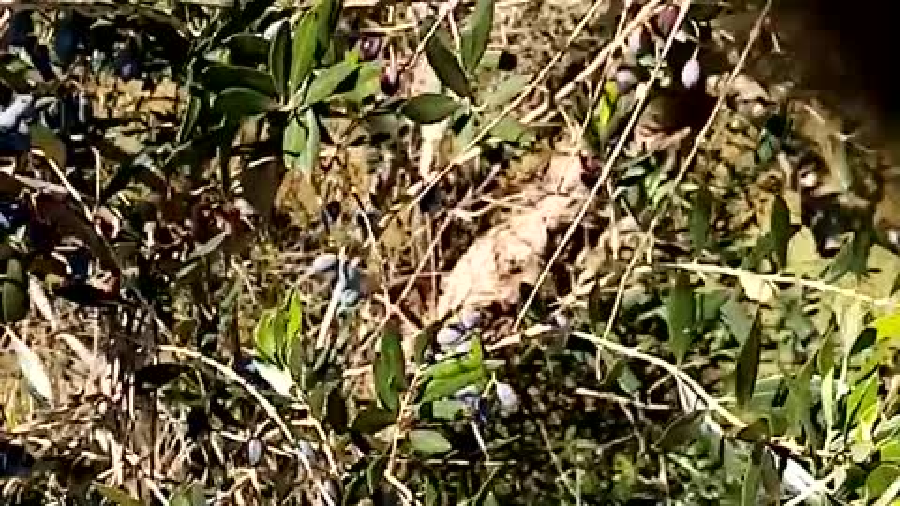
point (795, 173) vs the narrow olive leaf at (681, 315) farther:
point (795, 173)
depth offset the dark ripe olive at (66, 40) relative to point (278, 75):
20 cm
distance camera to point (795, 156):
177 cm
